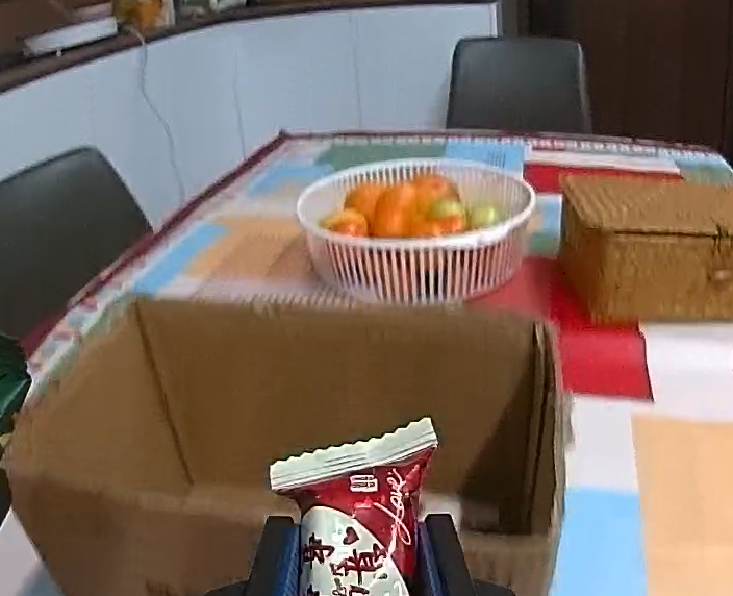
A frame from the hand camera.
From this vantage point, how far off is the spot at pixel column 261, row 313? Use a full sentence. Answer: The spot at pixel column 261, row 313 appears at a camera distance of 0.335 meters.
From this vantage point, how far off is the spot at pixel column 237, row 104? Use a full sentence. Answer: The spot at pixel column 237, row 104 appears at a camera distance of 2.123 meters.
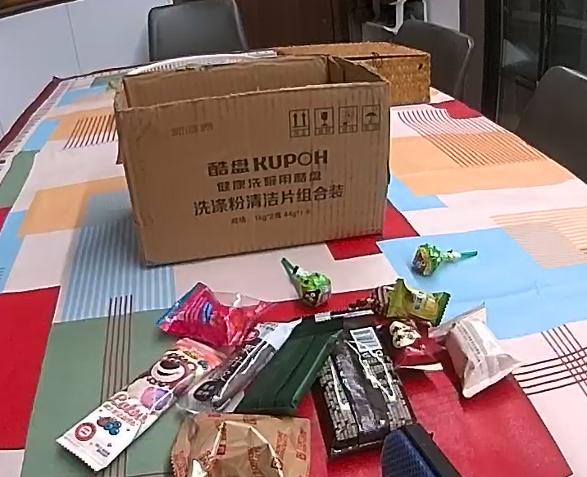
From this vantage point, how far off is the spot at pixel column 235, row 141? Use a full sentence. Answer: The spot at pixel column 235, row 141 appears at a camera distance of 0.400 meters.
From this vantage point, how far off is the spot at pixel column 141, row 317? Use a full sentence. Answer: The spot at pixel column 141, row 317 appears at a camera distance of 0.387 meters.
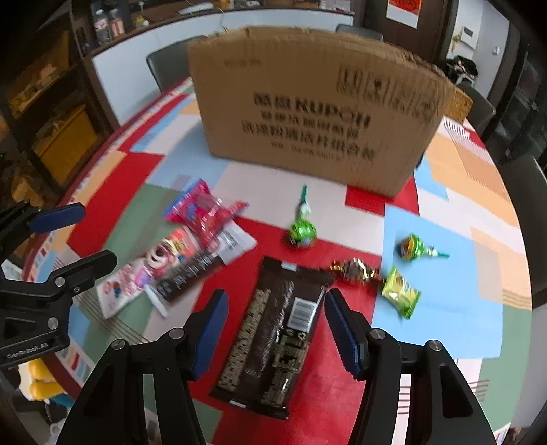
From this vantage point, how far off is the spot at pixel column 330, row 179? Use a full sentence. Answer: The spot at pixel column 330, row 179 appears at a camera distance of 0.222 meters.
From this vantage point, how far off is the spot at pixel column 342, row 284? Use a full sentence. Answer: The spot at pixel column 342, row 284 appears at a camera distance of 0.173 meters.
